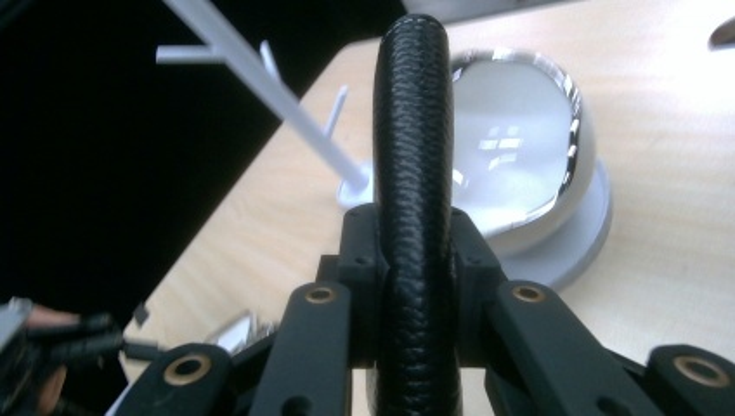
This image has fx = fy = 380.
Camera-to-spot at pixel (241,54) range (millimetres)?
The camera is 290 millimetres from the spot at pixel (241,54).
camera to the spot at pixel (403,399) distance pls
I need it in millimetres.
It's 77 millimetres away.
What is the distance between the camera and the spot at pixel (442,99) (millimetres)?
The depth is 96 millimetres.
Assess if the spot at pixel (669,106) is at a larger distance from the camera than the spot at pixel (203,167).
No.
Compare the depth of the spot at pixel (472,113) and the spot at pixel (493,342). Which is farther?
The spot at pixel (472,113) is further.
